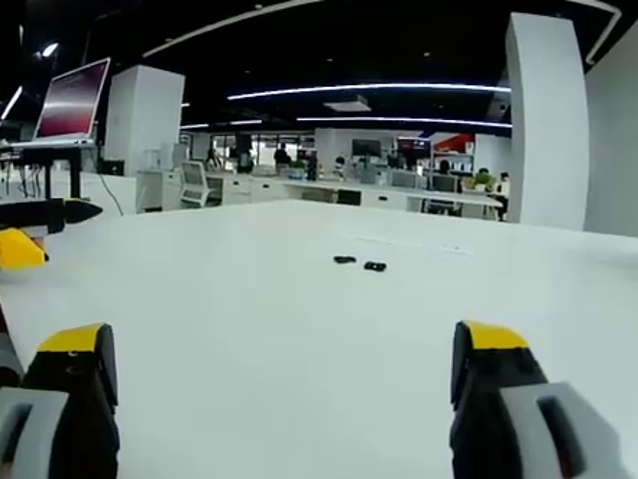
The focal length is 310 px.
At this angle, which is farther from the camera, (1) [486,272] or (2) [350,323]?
(1) [486,272]

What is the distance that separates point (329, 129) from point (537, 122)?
3.442m

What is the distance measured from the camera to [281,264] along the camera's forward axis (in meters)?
0.428

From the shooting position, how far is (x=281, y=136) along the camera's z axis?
4.783 m

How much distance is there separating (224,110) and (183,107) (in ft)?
3.089

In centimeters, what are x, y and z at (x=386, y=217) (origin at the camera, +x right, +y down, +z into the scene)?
(22.6, -6.8, 99.8)

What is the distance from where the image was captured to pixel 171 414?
0.424 ft

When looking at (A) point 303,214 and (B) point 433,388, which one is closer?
(B) point 433,388

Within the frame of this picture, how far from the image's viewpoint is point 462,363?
0.089 metres

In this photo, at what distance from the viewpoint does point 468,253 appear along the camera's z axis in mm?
547

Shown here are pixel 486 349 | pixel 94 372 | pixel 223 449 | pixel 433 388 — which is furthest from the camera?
pixel 433 388

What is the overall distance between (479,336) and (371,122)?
556.7 centimetres

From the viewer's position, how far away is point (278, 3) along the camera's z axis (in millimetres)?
2597

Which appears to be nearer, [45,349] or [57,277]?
[45,349]

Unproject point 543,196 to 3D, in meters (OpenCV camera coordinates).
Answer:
(1.895, -0.276, 2.037)

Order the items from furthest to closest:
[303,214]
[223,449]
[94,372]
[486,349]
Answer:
[303,214], [223,449], [486,349], [94,372]

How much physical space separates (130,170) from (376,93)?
4.437 meters

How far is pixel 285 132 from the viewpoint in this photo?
473.8 centimetres

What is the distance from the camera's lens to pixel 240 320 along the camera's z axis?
9.94 inches

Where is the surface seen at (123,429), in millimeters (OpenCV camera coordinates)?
(-91, 100, 107)

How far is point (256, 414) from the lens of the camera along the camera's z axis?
0.476ft

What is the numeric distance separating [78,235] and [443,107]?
5801 millimetres

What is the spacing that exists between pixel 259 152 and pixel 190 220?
436.6cm
